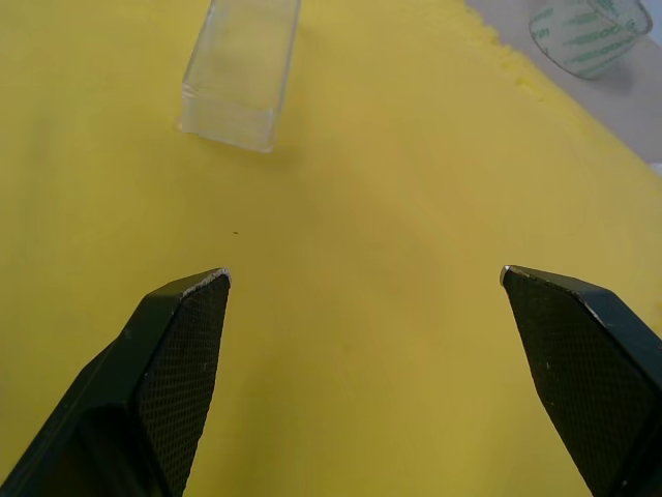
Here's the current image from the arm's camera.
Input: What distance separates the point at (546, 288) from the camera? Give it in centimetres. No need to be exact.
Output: 8 centimetres or so.
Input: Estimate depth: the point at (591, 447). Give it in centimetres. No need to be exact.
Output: I'd estimate 7 centimetres.
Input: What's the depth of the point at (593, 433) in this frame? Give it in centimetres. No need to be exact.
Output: It's 7 centimetres away.
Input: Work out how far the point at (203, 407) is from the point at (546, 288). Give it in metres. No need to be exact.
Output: 0.07 metres or so.
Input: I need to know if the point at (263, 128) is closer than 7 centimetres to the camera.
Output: no
